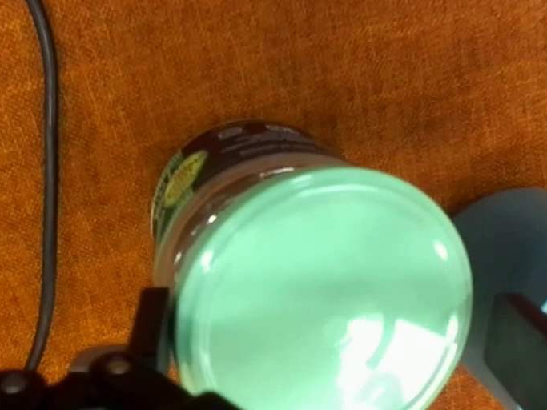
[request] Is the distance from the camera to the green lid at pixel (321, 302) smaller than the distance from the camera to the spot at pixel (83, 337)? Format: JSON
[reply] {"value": true}
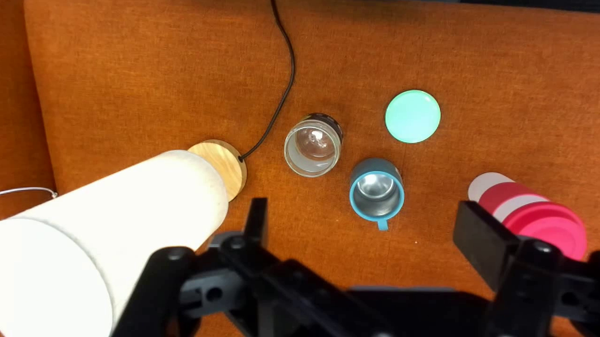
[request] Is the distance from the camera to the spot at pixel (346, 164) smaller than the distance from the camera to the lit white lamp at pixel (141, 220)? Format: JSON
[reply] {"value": false}
